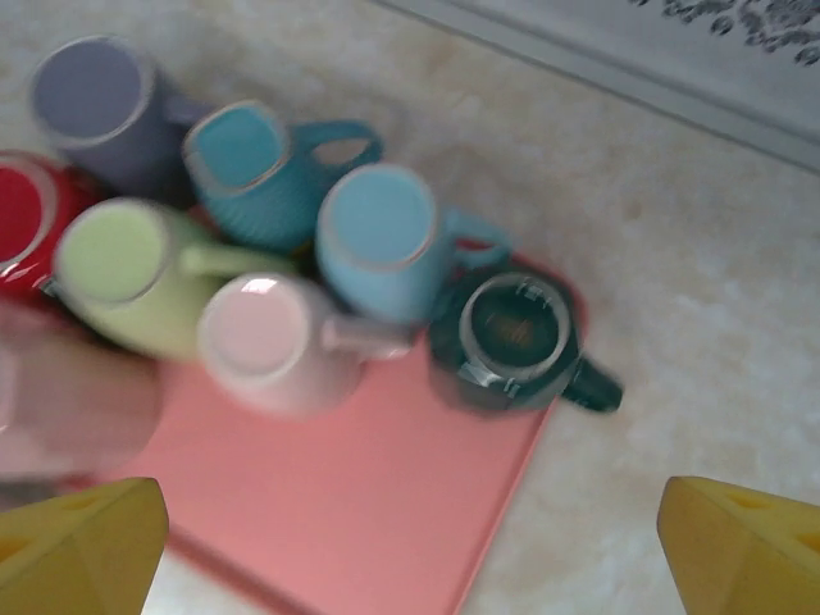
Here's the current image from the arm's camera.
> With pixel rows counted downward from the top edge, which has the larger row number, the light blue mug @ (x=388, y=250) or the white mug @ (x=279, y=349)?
the white mug
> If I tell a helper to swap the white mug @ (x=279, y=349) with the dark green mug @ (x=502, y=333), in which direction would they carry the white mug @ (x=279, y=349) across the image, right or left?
right
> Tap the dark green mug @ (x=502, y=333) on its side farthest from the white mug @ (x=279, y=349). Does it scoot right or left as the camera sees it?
left
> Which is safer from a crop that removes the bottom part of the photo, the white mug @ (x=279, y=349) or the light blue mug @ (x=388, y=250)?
the light blue mug
